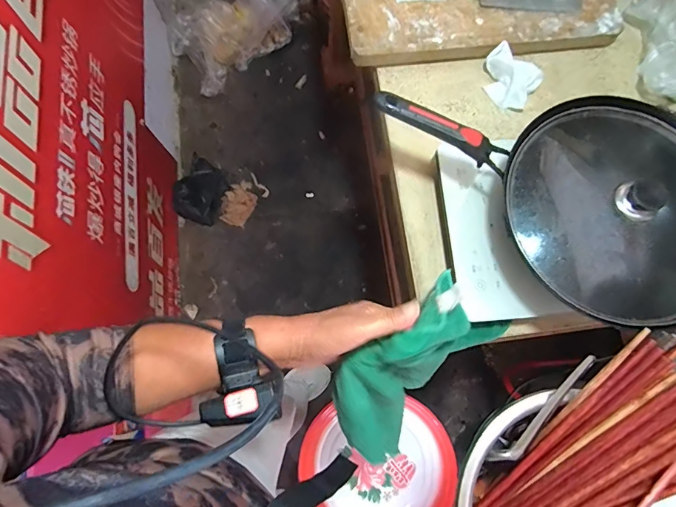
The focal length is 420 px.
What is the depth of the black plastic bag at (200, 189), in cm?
146.0
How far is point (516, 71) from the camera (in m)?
0.705
